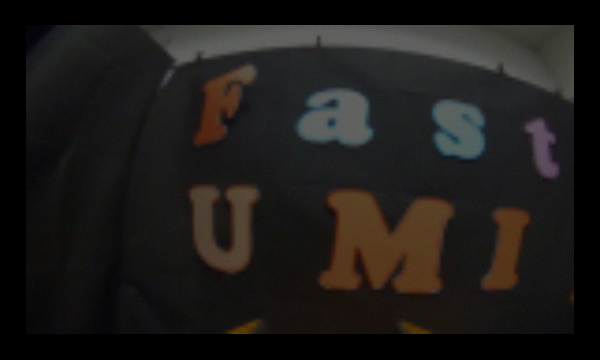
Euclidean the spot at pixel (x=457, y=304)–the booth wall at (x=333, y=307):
39 centimetres
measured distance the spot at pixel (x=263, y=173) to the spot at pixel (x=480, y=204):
66 centimetres
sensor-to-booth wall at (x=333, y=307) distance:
60 centimetres
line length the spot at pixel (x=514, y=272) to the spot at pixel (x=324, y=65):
102 centimetres
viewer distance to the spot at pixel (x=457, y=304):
53 centimetres
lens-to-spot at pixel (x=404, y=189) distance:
64 centimetres
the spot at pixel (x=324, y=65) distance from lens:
78 centimetres
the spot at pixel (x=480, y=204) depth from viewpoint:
59 centimetres
